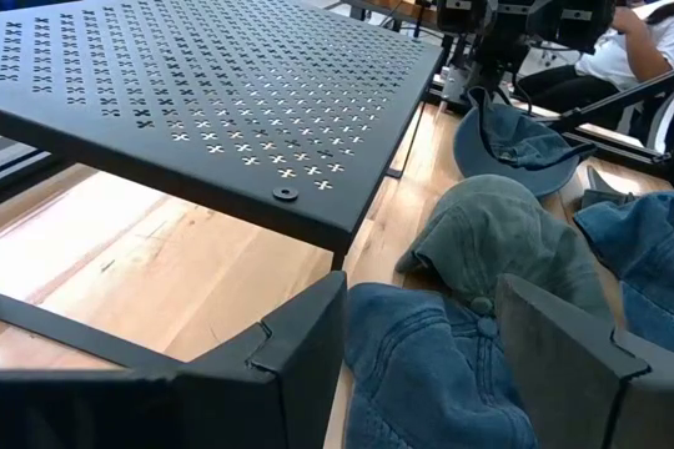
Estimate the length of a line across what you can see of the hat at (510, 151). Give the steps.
Actual size: about 17.1 cm
Edge pixels: (459, 124), (567, 181)
Size in the image = sqrt((567 - 459)^2 + (181 - 124)^2) = 122 px
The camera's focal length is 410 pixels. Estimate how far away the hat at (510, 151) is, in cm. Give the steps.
Depth = focal length * actual size / size in the image = 410 * 17.1 / 122 = 57.5 cm
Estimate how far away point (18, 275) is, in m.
0.27
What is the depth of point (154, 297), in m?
0.28
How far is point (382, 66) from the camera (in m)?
0.29
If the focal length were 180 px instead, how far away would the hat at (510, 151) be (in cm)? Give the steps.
Depth = focal length * actual size / size in the image = 180 * 17.1 / 122 = 25.2 cm
